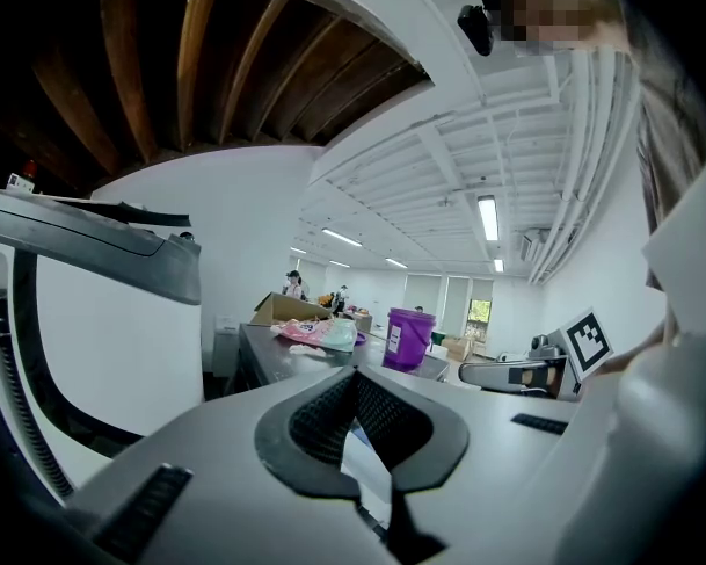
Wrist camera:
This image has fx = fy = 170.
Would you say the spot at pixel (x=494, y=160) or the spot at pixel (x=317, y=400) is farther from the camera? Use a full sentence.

Of the pair the spot at pixel (x=494, y=160) and the spot at pixel (x=317, y=400), the one farther out is the spot at pixel (x=494, y=160).

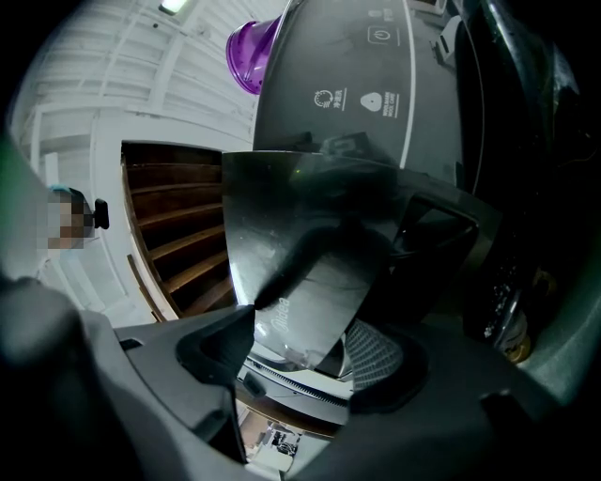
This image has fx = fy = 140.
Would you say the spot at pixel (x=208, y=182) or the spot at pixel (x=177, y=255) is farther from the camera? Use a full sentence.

Of the pair the spot at pixel (x=208, y=182) and the spot at pixel (x=177, y=255), the one farther out is the spot at pixel (x=208, y=182).

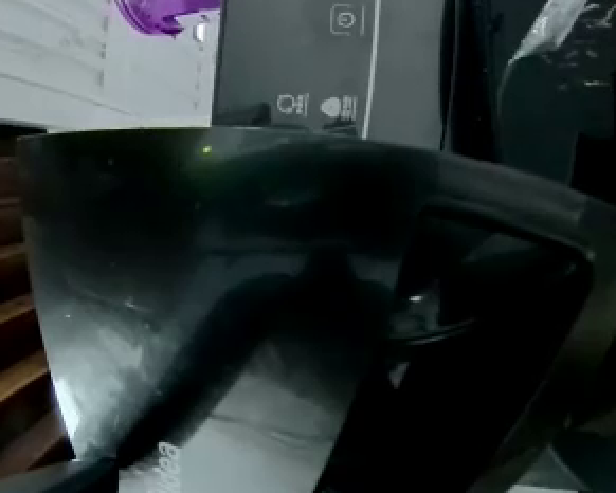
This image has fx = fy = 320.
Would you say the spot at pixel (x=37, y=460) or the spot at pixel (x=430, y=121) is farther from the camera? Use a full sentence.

Of the pair the spot at pixel (x=37, y=460) and the spot at pixel (x=430, y=121), the one farther out is the spot at pixel (x=37, y=460).

